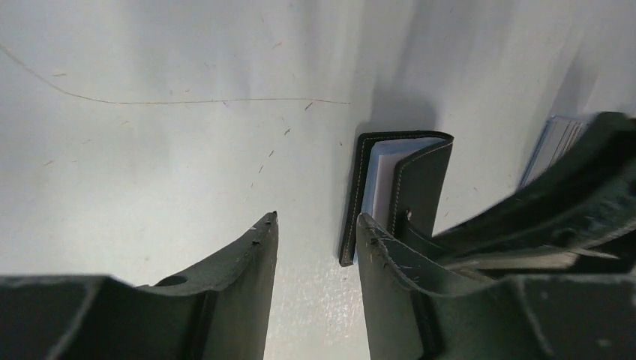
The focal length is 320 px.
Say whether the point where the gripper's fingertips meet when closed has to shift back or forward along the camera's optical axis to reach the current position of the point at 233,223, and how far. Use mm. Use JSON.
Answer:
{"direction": "forward", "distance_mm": 45}

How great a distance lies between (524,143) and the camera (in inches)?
12.05

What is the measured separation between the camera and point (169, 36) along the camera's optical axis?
143 mm

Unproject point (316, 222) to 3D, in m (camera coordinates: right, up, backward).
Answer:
(-0.003, -0.029, -0.224)

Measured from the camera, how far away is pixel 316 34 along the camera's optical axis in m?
0.173

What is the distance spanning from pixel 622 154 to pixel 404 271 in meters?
0.136

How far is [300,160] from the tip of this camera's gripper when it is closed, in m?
0.060

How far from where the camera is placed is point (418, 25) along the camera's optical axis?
0.201m

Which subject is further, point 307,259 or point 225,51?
point 307,259

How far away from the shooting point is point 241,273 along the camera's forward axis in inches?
3.43

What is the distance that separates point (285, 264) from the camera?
22.5cm

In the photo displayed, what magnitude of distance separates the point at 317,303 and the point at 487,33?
23.9 centimetres

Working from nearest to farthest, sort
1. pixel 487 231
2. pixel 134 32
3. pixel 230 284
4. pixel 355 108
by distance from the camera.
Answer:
pixel 230 284, pixel 134 32, pixel 487 231, pixel 355 108

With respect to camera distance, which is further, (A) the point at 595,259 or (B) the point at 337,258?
(B) the point at 337,258

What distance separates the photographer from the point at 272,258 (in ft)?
0.474

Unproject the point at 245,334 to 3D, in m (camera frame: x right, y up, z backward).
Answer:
(-0.022, -0.045, -0.093)

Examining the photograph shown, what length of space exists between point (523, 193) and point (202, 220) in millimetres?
179

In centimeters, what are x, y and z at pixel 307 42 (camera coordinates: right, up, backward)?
(-0.7, 7.4, -17.2)

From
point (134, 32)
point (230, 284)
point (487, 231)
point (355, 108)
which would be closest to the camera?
point (230, 284)

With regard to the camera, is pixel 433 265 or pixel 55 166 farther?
pixel 55 166

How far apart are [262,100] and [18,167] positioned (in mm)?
111

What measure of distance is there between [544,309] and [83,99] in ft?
0.557

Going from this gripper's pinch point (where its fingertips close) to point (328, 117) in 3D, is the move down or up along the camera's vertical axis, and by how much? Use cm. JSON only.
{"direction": "up", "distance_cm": 5.7}

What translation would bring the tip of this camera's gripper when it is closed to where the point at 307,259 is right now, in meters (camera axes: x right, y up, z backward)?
(-0.007, -0.039, -0.085)

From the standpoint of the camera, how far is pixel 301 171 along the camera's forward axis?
0.664 feet

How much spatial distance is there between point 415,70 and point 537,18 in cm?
12.4

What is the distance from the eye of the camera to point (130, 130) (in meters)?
0.150
